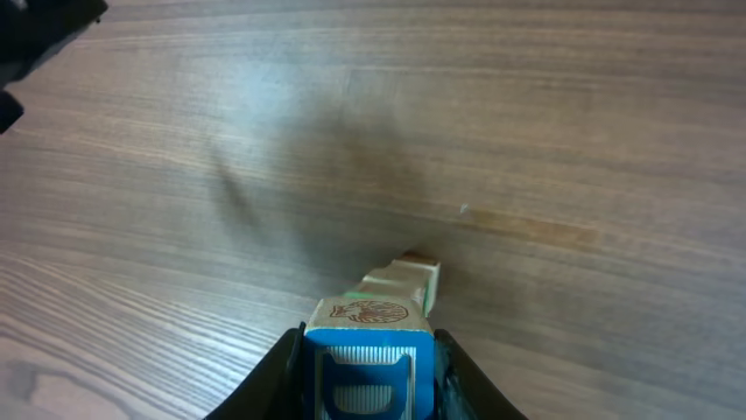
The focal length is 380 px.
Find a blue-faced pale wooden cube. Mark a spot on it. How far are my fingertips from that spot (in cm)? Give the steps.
Where the fingertips would meet: at (368, 347), depth ≈ 9.5 cm
Blue-faced pale wooden cube: at (368, 343), depth ≈ 8.1 cm
Forward = object depth − fingertip depth = 8.1 − 9.5 = -1.4 cm
Right of the fingertips ≈ 0.0 cm
Down from the fingertips ≈ -0.6 cm
Distance = √(forward² + right² + down²) = √((-1.4)² + 0.0² + (-0.6)²) = 1.5 cm
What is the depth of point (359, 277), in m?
0.294
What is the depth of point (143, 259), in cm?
34.9
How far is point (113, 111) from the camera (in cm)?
35.9
